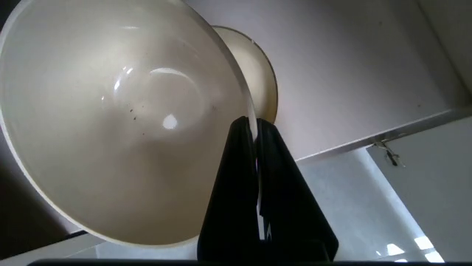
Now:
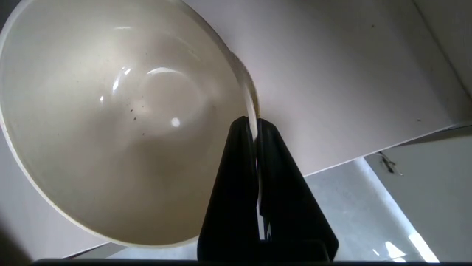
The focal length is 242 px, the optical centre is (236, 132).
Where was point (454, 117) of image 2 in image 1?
[451, 103]
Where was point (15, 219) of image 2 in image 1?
hidden
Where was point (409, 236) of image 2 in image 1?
[413, 235]
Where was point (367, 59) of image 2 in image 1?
[373, 52]
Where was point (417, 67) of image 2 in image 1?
[418, 59]
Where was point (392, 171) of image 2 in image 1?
[396, 164]
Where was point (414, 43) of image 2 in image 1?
[416, 37]
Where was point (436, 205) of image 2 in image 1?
[436, 194]
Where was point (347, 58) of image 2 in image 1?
[355, 51]
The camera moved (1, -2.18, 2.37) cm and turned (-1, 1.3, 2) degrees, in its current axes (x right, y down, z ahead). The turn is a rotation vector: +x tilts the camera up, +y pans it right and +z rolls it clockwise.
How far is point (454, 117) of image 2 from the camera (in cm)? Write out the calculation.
In image 1: (451, 103)
Lens distortion: small
With the camera's turn undone = (451, 103) rotated by (1, -1.3, -2) degrees = (441, 92)
Parallax in y = 92 - 117 = -25 px
Pixels from centre = 92 - 132 = -40 px
Depth = (focal length * move down - pixels from centre * move ahead) / parallax = (242 * (-2.18) - (-40) * 2.37) / (-25) = (-527.56 - (-94.8)) / (-25) = -432.76 / (-25) = 17.3 cm
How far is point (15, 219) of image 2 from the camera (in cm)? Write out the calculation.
In image 1: hidden, so can't triangulate
Depth by eye: about 25.4 cm
